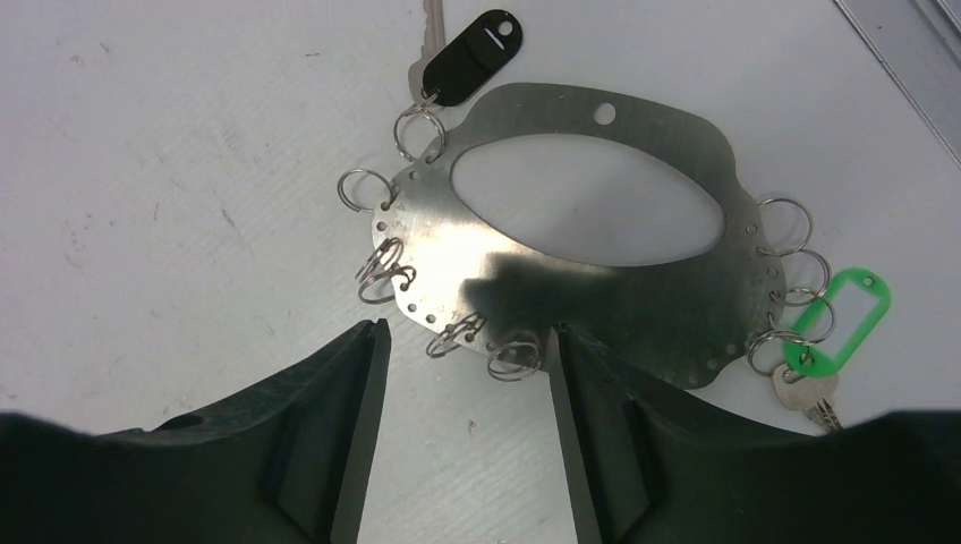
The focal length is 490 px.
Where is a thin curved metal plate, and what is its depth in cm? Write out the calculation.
Position in the image: (675, 312)
Endpoints: (398, 196), (780, 263)
Size in pixels = √((780 − 398)² + (263 − 196)²) = 388 px
True size ≈ 16.3 cm
Distance = focal length × true size / size in pixels = 490 × 16.3 / 388 = 20.6 cm
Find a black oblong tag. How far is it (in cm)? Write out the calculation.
Position in the image: (482, 50)
Endpoints: (454, 40), (489, 77)
Size in pixels = √((489 − 454)² + (77 − 40)²) = 51 px
True size ≈ 2.2 cm
Distance = focal length × true size / size in pixels = 490 × 2.2 / 51 = 21.1 cm
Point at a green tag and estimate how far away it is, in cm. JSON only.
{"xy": [859, 294], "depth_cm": 19.7}
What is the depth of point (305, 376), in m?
0.097
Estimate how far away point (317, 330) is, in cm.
22.7
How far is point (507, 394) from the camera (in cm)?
21.8
